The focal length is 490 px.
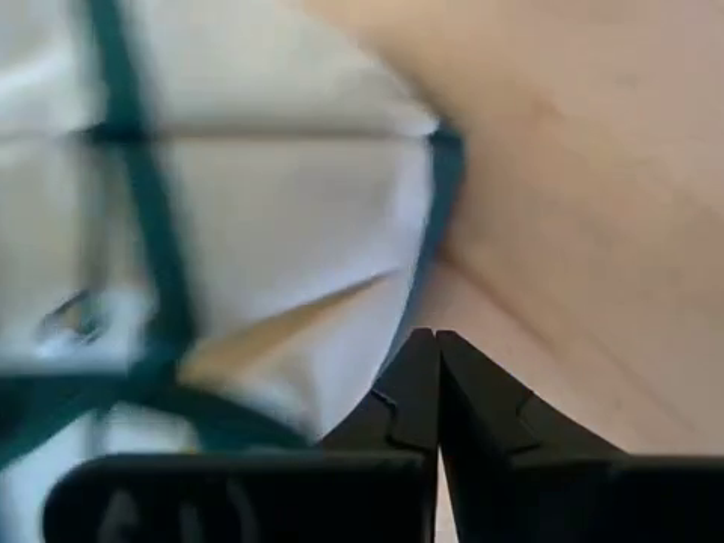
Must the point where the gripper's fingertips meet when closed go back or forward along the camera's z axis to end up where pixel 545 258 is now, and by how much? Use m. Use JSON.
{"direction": "forward", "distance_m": 0.043}

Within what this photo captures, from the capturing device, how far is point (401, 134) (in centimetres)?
15.3

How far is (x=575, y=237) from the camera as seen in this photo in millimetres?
143

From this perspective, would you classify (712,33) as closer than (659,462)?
No

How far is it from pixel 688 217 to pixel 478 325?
2.95 inches

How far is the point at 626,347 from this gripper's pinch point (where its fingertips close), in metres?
0.067

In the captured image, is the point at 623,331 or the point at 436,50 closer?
the point at 623,331

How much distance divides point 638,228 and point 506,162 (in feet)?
0.148

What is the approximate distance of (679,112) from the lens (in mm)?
118

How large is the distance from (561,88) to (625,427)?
0.103 meters

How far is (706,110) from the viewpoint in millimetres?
114

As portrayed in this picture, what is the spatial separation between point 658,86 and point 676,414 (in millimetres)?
90

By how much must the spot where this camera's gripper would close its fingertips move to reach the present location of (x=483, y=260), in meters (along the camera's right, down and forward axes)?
(0.025, -0.022, 0.059)

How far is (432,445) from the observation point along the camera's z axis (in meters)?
0.060

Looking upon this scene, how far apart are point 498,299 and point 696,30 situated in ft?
0.305

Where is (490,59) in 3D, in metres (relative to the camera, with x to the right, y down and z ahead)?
(0.041, -0.067, 0.151)

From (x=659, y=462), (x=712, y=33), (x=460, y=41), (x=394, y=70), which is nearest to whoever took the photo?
(x=659, y=462)

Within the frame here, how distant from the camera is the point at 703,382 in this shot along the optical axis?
12.6cm

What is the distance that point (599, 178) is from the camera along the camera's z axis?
135 millimetres

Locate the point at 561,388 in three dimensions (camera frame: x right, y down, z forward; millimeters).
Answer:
(65, 38, 155)

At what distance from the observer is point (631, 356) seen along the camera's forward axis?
5.44 inches

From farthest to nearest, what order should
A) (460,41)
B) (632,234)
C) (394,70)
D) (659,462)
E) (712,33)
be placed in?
(394,70) → (460,41) → (632,234) → (712,33) → (659,462)

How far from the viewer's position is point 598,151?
0.134 metres

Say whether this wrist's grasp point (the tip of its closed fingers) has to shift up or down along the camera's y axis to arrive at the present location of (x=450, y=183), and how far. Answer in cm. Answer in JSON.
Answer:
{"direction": "up", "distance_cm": 4.7}

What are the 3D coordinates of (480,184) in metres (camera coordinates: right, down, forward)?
(0.040, -0.029, 0.162)

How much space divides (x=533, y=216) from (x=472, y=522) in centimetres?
10.2

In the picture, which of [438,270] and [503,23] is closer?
[503,23]
